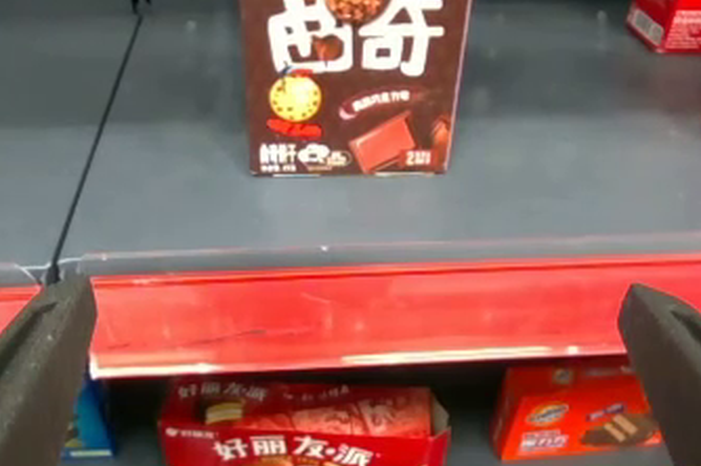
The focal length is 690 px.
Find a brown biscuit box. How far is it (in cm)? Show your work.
Location: (355, 7)
Opposite edges: (244, 58), (462, 58)
Apparent size = 462 − 244 = 218 px
Physical size ≈ 9.0 cm
Depth = focal length × physical size / apparent size = 690 × 9.0 / 218 = 28.5 cm
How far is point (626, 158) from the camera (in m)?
0.329
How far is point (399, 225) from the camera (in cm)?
28.8
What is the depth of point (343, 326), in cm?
28.1
